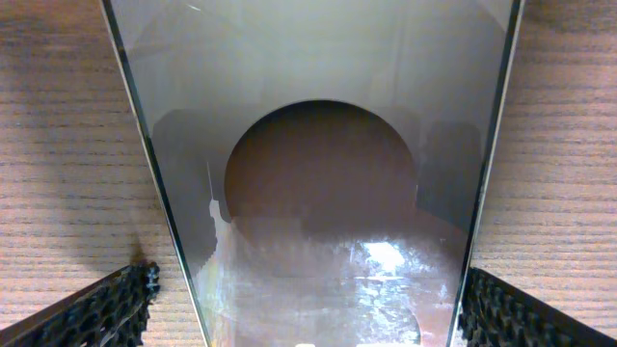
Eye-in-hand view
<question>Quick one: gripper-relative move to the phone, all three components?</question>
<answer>0.2 cm right, then 5.5 cm up, then 0.2 cm forward</answer>
